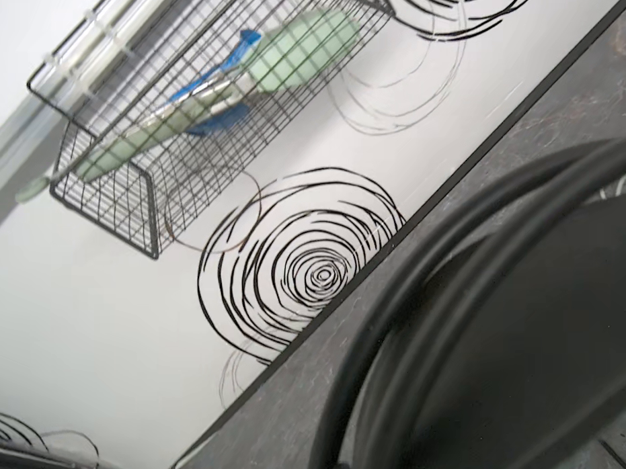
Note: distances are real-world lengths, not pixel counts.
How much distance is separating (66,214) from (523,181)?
0.550 metres

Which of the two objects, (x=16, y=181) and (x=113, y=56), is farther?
(x=16, y=181)

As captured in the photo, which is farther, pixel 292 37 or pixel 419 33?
pixel 419 33

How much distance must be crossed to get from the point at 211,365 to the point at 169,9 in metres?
0.470

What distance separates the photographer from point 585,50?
0.594 m

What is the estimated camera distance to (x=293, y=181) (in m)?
0.606

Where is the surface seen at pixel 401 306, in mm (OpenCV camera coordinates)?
(18, 13, 89)

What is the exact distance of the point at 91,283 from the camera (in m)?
0.594

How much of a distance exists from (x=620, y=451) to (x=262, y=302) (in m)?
0.474

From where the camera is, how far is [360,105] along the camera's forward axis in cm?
57.8

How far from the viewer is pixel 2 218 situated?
1.714ft

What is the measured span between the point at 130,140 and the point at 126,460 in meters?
0.593

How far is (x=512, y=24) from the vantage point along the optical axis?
1.879ft

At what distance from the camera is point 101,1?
412 mm

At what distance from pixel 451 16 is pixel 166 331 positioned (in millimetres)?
550

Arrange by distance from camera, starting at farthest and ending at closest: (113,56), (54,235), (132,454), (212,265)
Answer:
(132,454) → (212,265) → (54,235) → (113,56)

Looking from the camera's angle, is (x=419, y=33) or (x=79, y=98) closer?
(x=79, y=98)

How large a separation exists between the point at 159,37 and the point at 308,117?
0.630ft

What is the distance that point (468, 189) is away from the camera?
59.9 cm

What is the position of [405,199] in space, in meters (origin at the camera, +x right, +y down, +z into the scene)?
(0.142, -0.049, 0.663)

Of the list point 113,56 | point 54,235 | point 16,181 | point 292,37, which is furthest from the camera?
point 54,235

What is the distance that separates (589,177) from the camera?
0.069 m

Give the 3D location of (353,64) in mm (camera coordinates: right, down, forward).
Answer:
(53, -196, 549)
